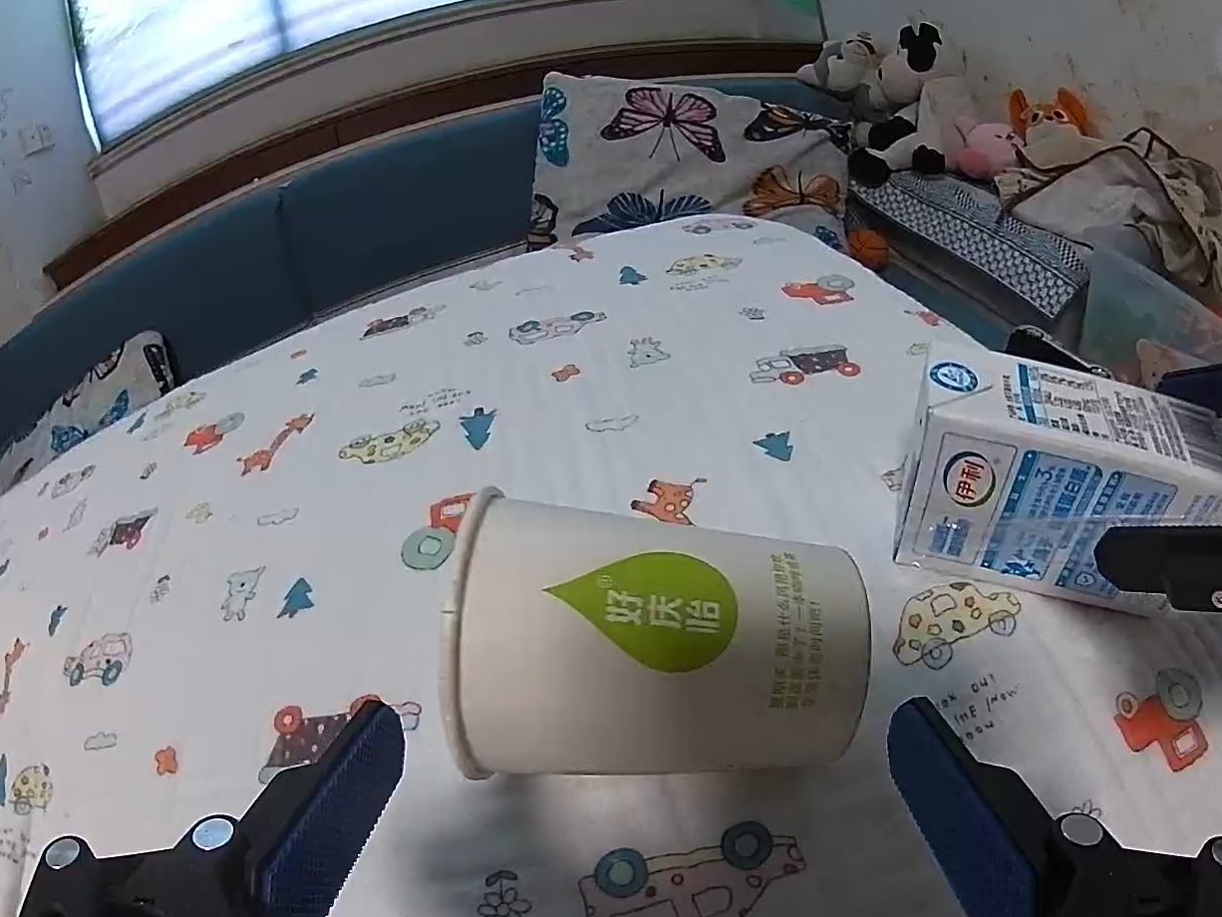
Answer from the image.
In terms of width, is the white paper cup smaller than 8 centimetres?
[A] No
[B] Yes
B

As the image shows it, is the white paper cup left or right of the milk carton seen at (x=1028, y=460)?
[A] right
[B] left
B

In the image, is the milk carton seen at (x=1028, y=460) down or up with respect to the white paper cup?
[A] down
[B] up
B

